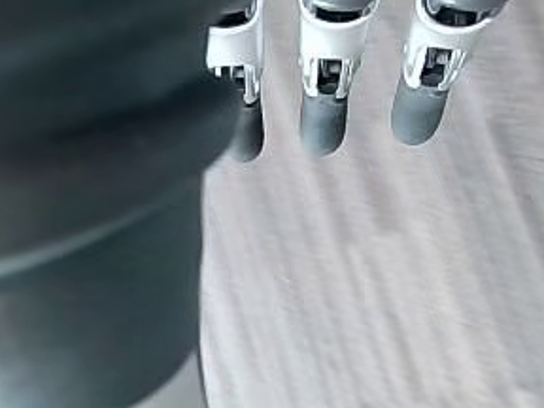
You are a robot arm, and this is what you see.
The real-world distance between point <405, 248> and point <187, 327> is approximately 0.70 metres.
In this image, the depth of point <512, 16> is roughly 0.63 metres.
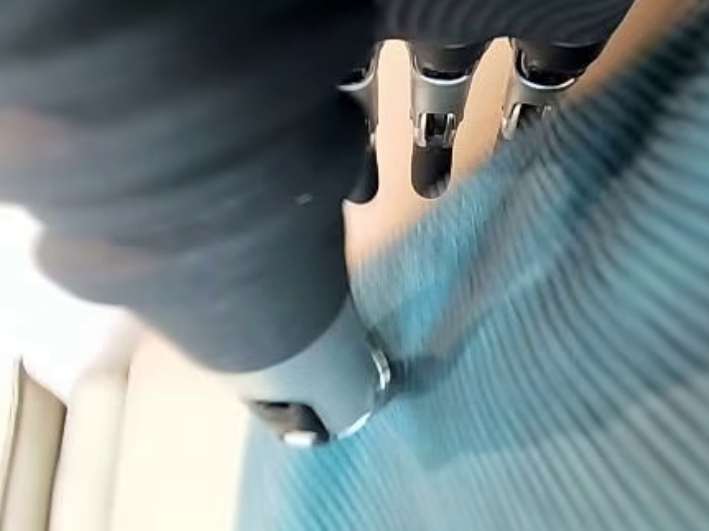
The real-world distance between point <122, 74> and point <83, 263> is approximately 0.03 metres.
In this image, the depth of point <491, 313> is roughly 0.13 metres.
